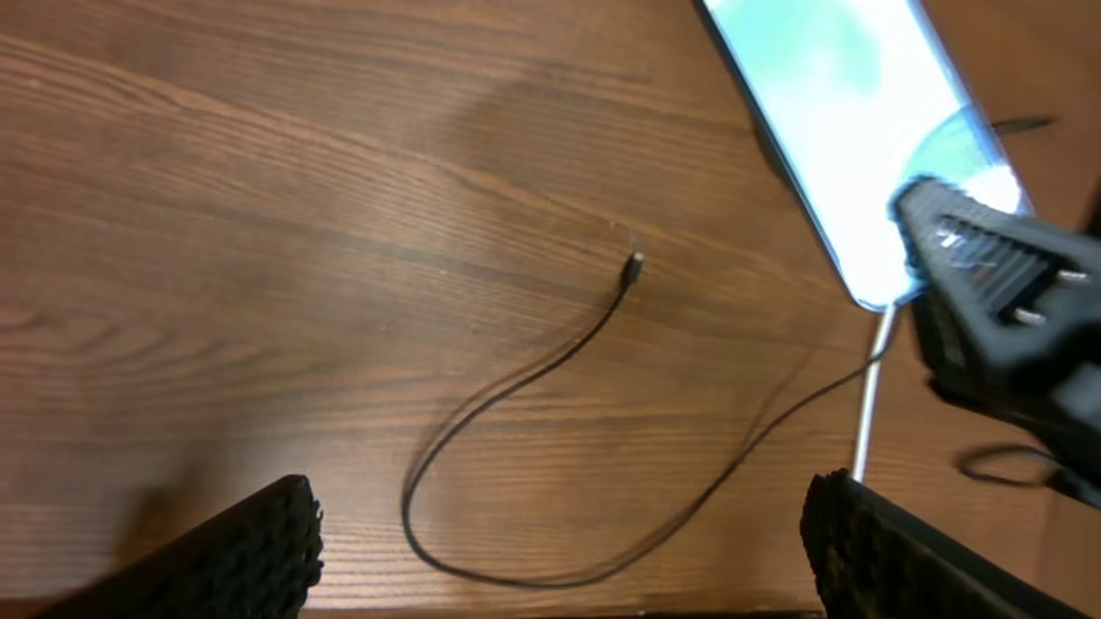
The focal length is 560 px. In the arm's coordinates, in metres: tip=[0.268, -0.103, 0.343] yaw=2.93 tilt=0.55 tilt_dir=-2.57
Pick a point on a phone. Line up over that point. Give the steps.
Phone: at (869, 119)
Where the gripper would land: (363, 317)
Offset right in the picture ~ 0.166 m
Offset up in the picture ~ 0.099 m
Picture right, in the arm's axes = (cos(yaw), sin(yaw)) = (cos(2.93), sin(2.93)) = (-0.978, 0.210)
Picture up, in the arm's axes = (-sin(yaw), cos(yaw)) = (-0.210, -0.978)
Move = offset right * picture right + offset up * picture up = 0.166 * (-0.978, 0.210) + 0.099 * (-0.210, -0.978) = (-0.183, -0.062) m
Goal = tip + move = (0.268, -0.103) + (-0.183, -0.062) = (0.085, -0.165) m
Distance to move = sqrt((-0.183)**2 + (-0.062)**2) = 0.193 m
Already lined up (within 0.02 m)? 0.193 >= 0.02, so no
